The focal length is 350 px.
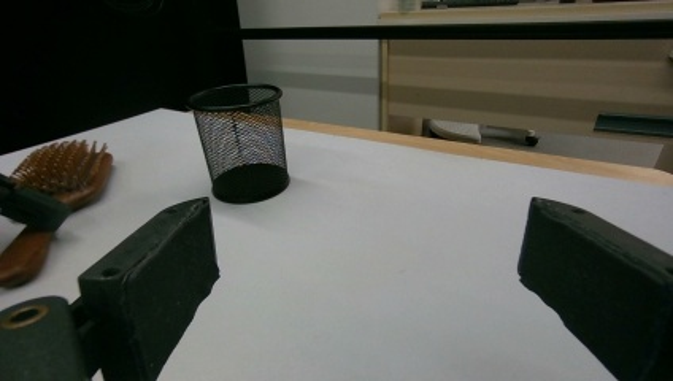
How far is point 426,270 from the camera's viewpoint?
0.244 metres

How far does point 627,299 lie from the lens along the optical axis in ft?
0.214

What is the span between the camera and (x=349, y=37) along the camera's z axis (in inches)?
46.38

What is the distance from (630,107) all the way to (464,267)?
1301mm

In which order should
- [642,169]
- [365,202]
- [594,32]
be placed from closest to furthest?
[365,202] < [642,169] < [594,32]

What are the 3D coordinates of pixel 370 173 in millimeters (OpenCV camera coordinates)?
(39, -18, 385)

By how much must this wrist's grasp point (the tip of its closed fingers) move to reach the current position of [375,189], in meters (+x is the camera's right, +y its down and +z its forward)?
(0.032, -0.007, 0.240)

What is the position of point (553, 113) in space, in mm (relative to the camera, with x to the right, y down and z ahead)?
(801, -282, 1260)

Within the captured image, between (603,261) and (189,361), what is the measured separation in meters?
0.199

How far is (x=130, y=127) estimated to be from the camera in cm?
58.5

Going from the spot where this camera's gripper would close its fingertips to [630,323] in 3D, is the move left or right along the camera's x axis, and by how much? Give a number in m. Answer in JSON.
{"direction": "right", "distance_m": 0.047}

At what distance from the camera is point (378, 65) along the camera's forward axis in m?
1.471

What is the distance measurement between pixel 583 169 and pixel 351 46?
1247 millimetres

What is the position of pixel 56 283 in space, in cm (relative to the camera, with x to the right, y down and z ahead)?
(-20.5, 6.9, 25.1)

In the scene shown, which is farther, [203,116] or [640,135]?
[640,135]

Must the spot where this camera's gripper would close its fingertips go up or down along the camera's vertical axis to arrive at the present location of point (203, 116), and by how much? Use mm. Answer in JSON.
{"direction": "up", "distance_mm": 72}

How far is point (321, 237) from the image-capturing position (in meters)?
0.285

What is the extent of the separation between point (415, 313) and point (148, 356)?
17.4 centimetres

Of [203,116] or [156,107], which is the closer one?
[203,116]

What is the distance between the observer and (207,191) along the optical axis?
1.204 ft

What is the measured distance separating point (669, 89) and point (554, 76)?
0.310 meters

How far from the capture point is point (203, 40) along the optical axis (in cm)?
146.8

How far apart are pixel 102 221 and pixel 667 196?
52.0 cm

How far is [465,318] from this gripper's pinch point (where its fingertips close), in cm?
13.6

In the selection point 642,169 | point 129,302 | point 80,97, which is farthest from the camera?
point 80,97

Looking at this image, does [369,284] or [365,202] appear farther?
[365,202]

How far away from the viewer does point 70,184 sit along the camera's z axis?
13.62 inches
